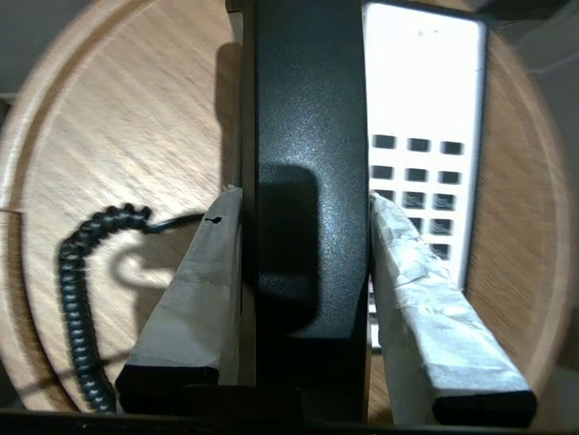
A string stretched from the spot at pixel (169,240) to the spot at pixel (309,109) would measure 6.2 inches.
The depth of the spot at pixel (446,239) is 9.4 inches.
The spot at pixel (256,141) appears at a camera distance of 4.5 inches.
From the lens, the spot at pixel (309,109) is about 4.6 inches away.
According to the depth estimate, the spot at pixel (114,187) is 9.3 inches from the camera.
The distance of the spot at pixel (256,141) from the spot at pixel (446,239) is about 6.5 inches.
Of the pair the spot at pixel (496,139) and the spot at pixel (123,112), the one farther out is the spot at pixel (496,139).
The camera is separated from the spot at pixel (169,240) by 9.6 inches.
